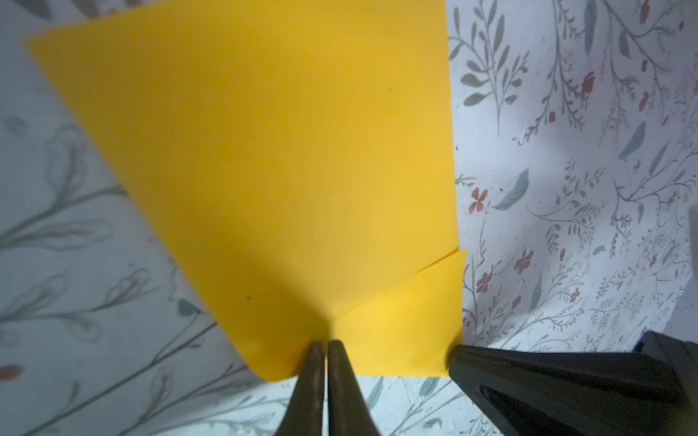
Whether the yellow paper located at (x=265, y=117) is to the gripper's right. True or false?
false
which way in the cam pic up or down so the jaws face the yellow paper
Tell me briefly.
Up from the camera's view.
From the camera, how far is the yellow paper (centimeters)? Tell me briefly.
Roughly 6.6 cm.
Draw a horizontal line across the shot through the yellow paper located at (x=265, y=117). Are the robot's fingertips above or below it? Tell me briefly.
The robot's fingertips appear below the yellow paper located at (x=265, y=117) in the shot.
